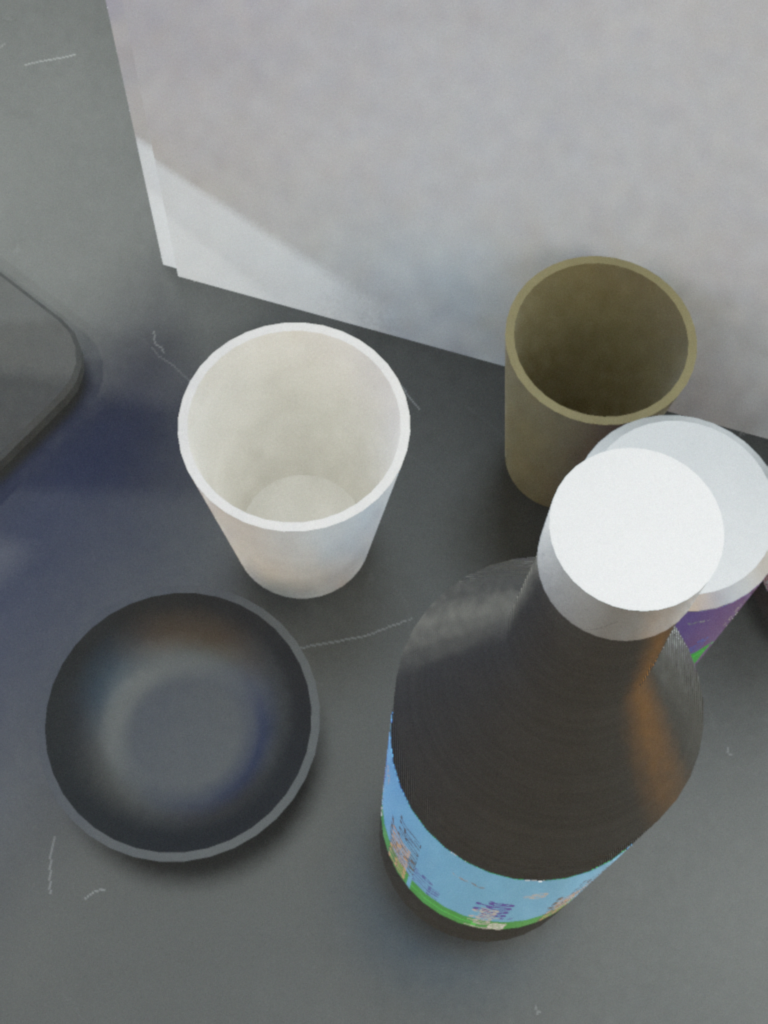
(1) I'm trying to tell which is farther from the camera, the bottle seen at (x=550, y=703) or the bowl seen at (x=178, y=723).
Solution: bowl
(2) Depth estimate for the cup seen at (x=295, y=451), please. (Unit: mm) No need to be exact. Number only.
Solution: 557
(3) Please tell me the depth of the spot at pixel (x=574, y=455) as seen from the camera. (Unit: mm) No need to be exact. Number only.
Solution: 512
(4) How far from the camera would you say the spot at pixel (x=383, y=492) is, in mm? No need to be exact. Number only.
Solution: 468
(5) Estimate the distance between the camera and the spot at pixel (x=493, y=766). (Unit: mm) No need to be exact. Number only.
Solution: 321
